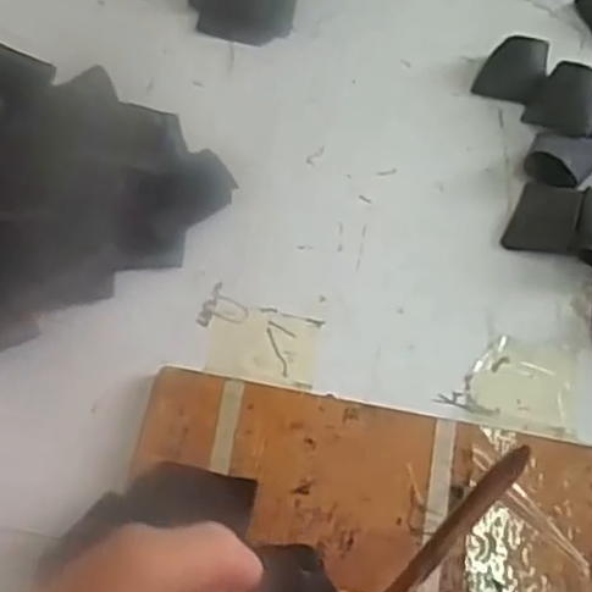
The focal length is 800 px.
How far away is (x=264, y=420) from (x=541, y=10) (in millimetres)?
324

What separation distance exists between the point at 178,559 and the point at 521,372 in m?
0.234

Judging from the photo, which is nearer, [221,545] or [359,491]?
[221,545]

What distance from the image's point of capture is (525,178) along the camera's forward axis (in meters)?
0.453

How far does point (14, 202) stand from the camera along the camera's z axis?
40.8 cm

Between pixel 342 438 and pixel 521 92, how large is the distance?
0.777 feet

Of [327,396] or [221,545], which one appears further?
[327,396]

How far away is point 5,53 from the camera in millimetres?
470

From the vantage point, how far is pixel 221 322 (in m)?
0.411

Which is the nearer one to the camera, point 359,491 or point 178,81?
point 359,491

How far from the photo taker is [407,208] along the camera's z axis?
0.442 meters

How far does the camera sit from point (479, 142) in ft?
1.523

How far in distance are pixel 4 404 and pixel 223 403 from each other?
0.107 m

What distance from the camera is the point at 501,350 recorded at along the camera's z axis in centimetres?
40.9

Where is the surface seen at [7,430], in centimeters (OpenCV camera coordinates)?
(-13.8, 6.4, 38.6)

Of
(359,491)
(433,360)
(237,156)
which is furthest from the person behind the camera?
(237,156)

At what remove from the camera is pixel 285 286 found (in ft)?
1.378

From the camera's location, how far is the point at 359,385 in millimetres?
398

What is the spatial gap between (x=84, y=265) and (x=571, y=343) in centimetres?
25.2

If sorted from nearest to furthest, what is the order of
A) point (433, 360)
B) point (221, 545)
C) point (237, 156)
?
point (221, 545) < point (433, 360) < point (237, 156)

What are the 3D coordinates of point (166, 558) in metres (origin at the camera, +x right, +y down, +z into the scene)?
(-0.035, 0.072, 0.220)

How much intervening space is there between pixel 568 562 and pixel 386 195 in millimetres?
208

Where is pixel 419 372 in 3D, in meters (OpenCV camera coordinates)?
(0.062, 0.038, 0.402)
